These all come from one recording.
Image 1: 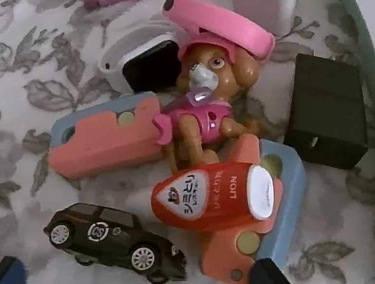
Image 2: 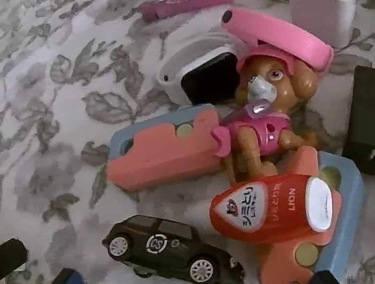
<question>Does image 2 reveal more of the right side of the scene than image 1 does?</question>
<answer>No</answer>
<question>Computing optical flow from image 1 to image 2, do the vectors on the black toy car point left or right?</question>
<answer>Right</answer>
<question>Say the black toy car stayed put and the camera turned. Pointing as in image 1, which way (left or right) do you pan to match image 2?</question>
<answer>Left</answer>
